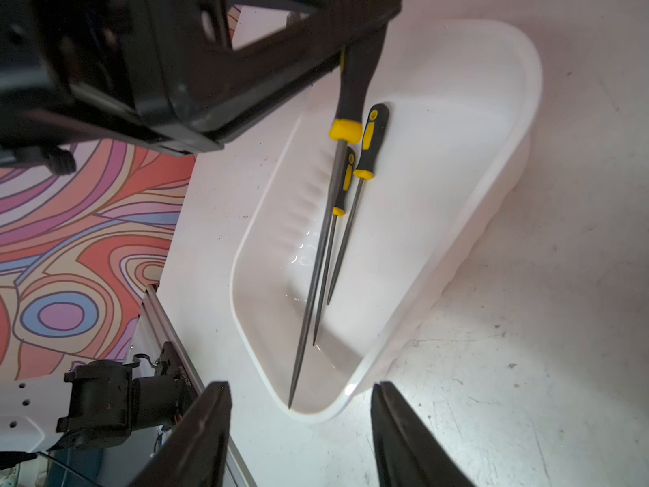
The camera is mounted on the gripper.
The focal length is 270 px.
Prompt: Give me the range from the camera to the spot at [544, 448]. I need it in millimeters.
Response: approximately 150 millimeters

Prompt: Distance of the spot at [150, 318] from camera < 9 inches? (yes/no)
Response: no

